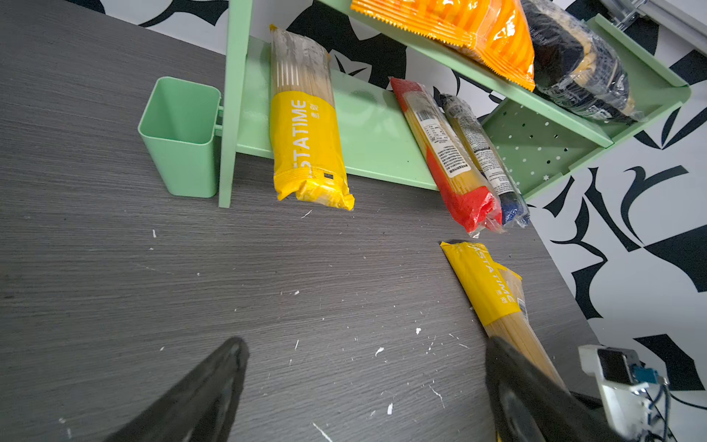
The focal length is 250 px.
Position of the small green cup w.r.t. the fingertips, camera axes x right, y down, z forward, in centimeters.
(-23.7, -15.1, 22.2)
